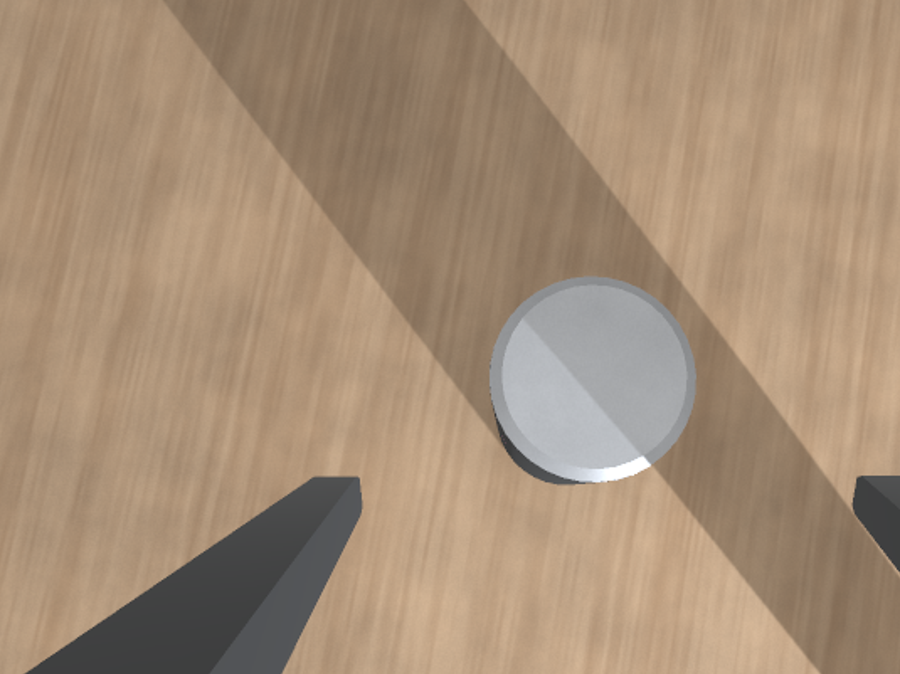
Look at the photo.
How far does pixel [34, 205] sit to either side of the jaws, in millimeters?
left by 259 mm
left or right to line up w/ pixel [84, 268]?
left
What's the approach distance from the fingertips to the can, in millimeters?
~85 mm
Along the gripper's axis, how far is pixel [34, 205] ahead of the jaws, in millimeters?
~224 mm
tcp to pixel [84, 268] along the approach axis, how far
I need it in millimeters.
~213 mm
